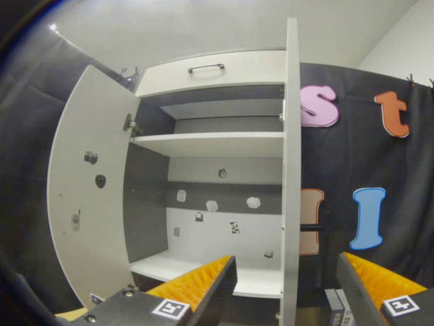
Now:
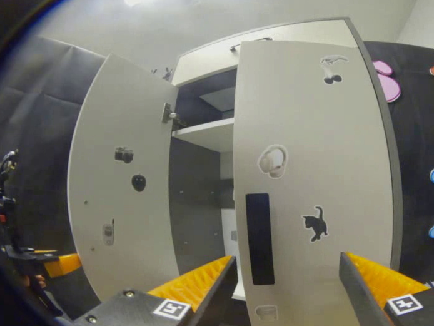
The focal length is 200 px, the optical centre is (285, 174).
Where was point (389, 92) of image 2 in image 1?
[327, 117]
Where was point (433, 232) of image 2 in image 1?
[353, 245]
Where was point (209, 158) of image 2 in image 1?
[160, 162]
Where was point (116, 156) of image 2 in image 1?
[85, 158]
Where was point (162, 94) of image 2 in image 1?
[126, 104]
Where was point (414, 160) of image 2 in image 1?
[338, 180]
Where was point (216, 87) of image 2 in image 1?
[174, 101]
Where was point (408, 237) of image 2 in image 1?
[331, 247]
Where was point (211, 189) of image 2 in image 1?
[159, 189]
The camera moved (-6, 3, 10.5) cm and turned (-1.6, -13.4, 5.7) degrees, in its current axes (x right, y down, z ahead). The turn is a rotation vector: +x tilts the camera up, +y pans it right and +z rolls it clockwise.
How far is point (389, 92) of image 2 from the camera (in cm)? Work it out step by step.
In image 1: (327, 117)
Lens distortion: too large to triangulate
Estimated depth ≈ 62.8 cm
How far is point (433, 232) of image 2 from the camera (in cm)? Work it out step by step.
In image 1: (353, 245)
Lens distortion: too large to triangulate
Estimated depth ≈ 56.4 cm
